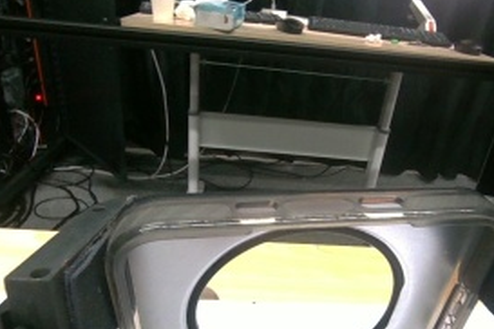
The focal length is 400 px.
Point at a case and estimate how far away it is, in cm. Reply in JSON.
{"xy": [435, 230], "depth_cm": 7.9}
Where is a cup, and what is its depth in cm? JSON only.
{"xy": [165, 11], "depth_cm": 107.9}
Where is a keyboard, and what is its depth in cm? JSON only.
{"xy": [319, 24], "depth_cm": 123.5}
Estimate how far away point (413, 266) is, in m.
0.084
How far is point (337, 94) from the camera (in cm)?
162.6
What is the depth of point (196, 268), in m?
0.075
